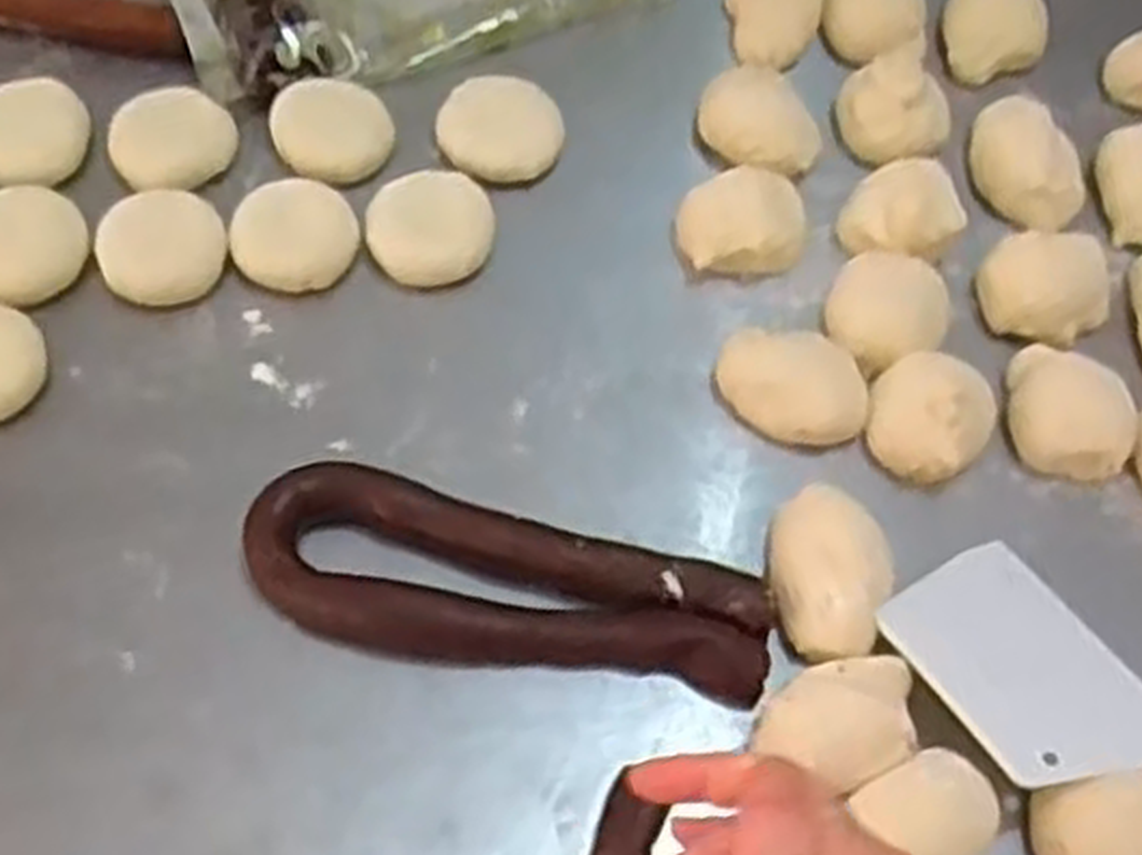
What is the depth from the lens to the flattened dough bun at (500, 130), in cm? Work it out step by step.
Opposite edges: (435, 131), (565, 131)
Real size parallel to the image plane: about 7.3 cm
Apparent size = 565 - 435 = 130 px
Focal length: about 1340 px
Distance = focal length * real size / apparent size = 1340 * 7.3 / 130 = 75.2 cm
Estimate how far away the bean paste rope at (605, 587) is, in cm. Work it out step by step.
Opposite edges: (243, 523), (768, 674)
Real size parallel to the image plane: about 25.3 cm
Apparent size = sqrt((768 - 243)^2 + (674 - 523)^2) = 546 px
Distance = focal length * real size / apparent size = 1340 * 25.3 / 546 = 62.1 cm
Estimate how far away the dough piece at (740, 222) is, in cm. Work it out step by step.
Opposite edges: (673, 223), (807, 223)
Real size parallel to the image plane: about 7.2 cm
Apparent size = 807 - 673 = 134 px
Distance = focal length * real size / apparent size = 1340 * 7.2 / 134 = 72.0 cm
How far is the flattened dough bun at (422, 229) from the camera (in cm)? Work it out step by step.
Opposite edges: (364, 229), (496, 229)
Real size parallel to the image plane: about 7.1 cm
Apparent size = 496 - 364 = 132 px
Distance = focal length * real size / apparent size = 1340 * 7.1 / 132 = 72.1 cm
